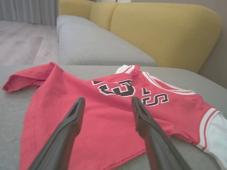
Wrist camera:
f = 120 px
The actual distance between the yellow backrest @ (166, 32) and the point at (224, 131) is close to 27.2 inches.
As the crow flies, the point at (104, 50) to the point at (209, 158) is 23.7 inches.
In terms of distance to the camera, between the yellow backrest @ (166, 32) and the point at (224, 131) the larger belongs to the yellow backrest @ (166, 32).
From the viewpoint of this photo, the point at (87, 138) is 6.5 inches away.
